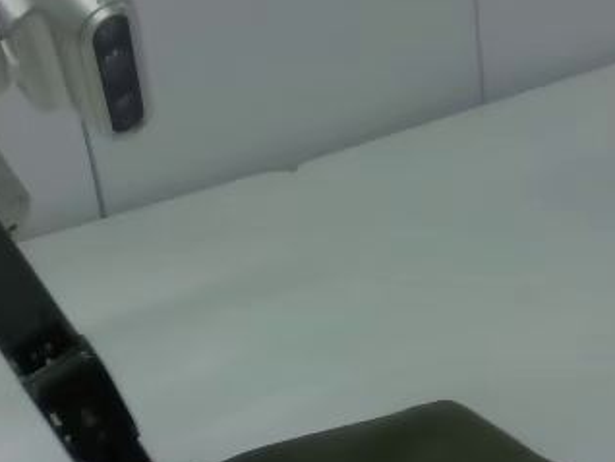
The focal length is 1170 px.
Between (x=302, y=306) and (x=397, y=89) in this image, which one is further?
(x=397, y=89)

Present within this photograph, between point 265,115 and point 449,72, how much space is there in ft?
0.633

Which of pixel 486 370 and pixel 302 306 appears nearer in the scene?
pixel 486 370

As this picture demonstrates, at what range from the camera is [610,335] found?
0.580m

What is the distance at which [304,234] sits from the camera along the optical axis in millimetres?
816

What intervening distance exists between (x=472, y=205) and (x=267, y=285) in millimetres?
172

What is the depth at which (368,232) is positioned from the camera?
79.8cm

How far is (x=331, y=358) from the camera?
0.607 m

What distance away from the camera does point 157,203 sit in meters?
0.951

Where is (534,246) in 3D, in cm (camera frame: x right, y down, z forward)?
(13.9, 1.0, 72.1)

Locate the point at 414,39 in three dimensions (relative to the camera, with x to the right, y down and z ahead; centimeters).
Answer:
(9.6, -17.2, 107.3)

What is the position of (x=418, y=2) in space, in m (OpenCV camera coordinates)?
(0.099, -0.203, 1.067)

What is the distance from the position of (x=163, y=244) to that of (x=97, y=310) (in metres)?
0.123

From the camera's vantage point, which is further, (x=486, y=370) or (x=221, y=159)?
(x=221, y=159)

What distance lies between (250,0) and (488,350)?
0.493 metres

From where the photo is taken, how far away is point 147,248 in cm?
84.1

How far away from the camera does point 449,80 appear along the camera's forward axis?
1102 millimetres

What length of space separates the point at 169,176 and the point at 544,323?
454 mm

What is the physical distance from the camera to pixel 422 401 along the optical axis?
21.34 inches

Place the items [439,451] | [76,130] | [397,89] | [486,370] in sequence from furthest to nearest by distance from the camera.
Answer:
[397,89] > [76,130] > [486,370] > [439,451]

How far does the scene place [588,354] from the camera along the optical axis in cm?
56.4

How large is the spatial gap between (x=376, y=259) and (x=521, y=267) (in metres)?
0.099

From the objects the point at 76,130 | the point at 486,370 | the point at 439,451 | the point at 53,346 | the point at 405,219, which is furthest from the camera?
the point at 76,130
